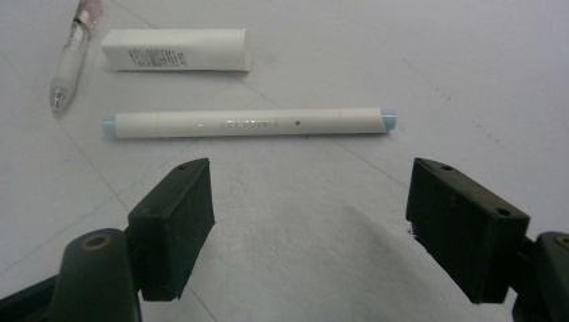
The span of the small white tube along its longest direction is 89 mm.
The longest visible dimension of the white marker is 147 mm.
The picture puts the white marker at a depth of 145 mm.
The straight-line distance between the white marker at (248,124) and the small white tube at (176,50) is 70 mm.
